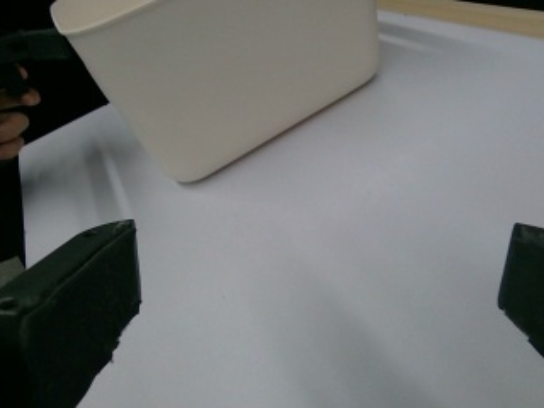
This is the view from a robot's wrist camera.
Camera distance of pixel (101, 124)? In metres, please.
Around 0.491 metres.

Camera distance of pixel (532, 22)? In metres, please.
Around 0.361 metres.

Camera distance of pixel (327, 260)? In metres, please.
Around 0.236 metres.

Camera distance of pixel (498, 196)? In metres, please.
Around 0.230 metres.

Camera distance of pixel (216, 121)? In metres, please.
Around 0.301 metres.

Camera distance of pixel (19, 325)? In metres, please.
Around 0.056 metres.

